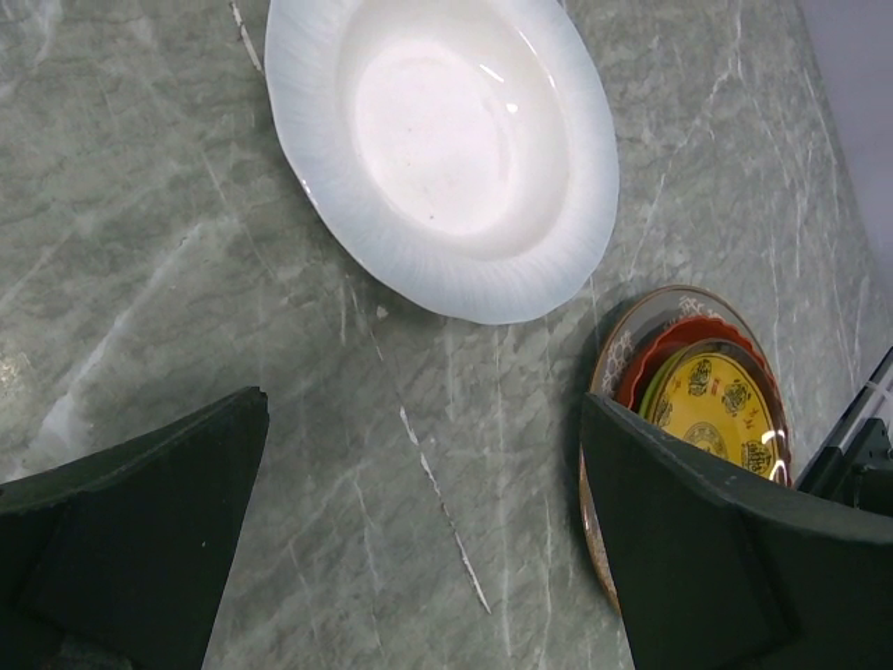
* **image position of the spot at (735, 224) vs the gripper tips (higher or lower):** Higher.
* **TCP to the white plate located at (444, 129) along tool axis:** 6.3 inches.
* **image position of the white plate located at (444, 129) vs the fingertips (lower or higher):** Higher.
